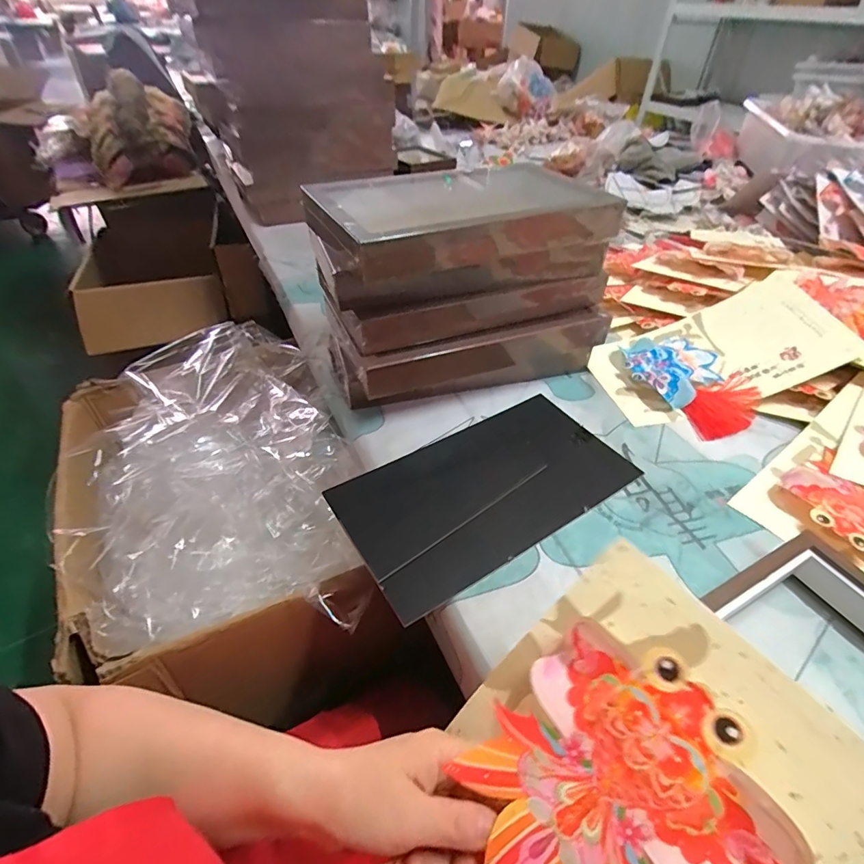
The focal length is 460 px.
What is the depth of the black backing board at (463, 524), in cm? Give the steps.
Opposite edges: (373, 579), (600, 439)
True size: about 29.4 cm
Size in pixels = sqrt((600 - 373)^2 + (579 - 439)^2) = 267 px
Depth = focal length * true size / size in pixels = 460 * 29.4 / 267 = 50.7 cm
